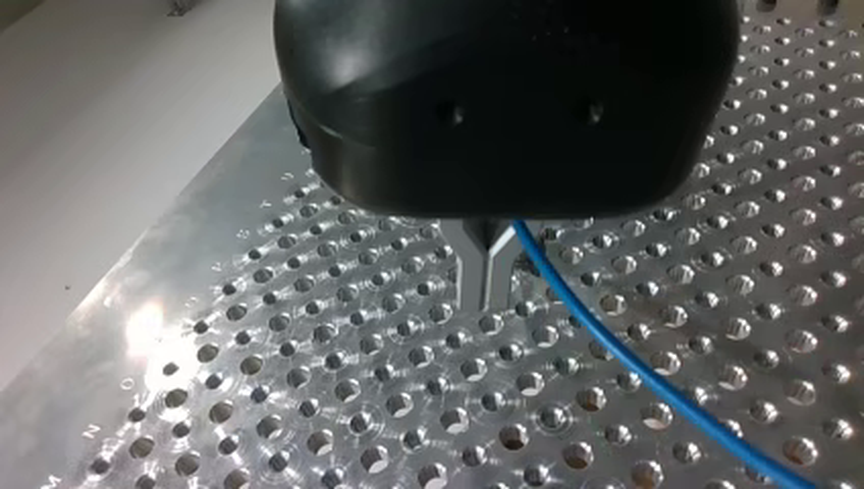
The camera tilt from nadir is 44 deg.
